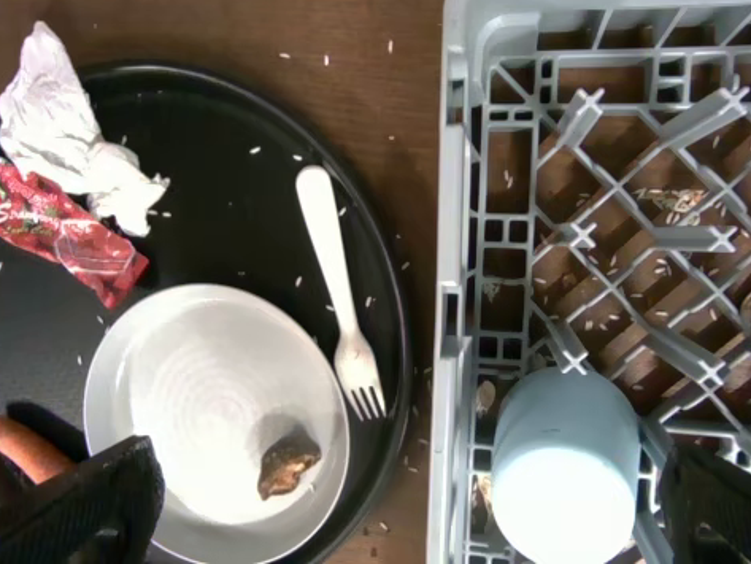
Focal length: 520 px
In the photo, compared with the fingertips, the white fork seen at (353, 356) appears higher.
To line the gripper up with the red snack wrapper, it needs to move 25.7 centimetres left.
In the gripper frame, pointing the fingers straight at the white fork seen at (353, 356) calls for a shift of 3.2 centimetres left and 10.3 centimetres down.
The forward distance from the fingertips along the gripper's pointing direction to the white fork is 19.3 centimetres.
